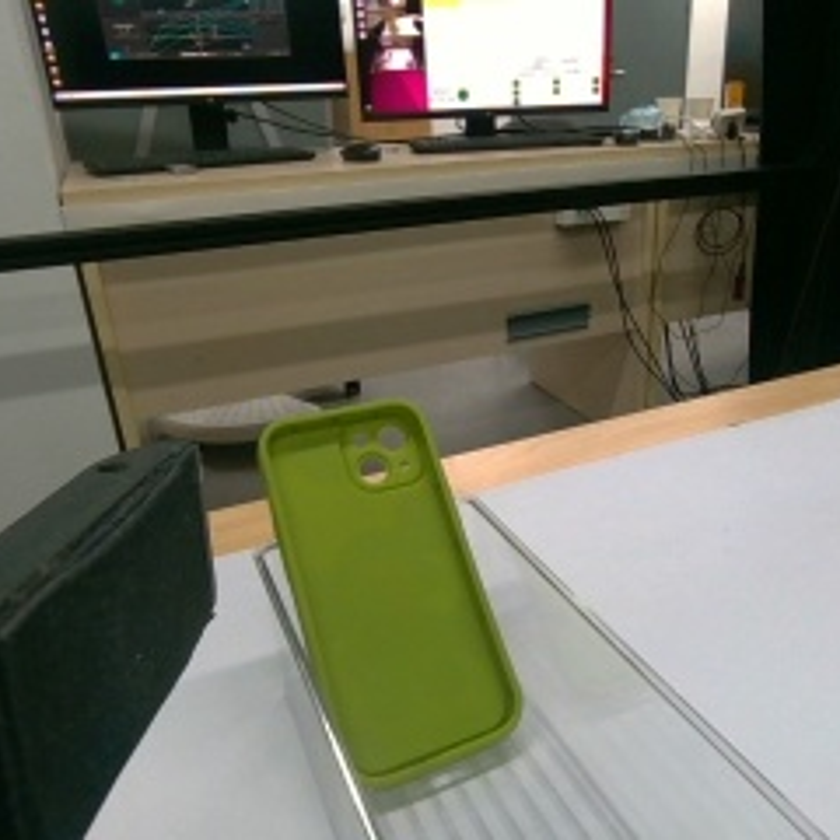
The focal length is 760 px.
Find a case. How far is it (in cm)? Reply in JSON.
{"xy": [393, 582], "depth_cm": 31.7}
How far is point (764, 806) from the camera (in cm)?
19.5
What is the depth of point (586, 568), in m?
0.419
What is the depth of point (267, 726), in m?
0.318
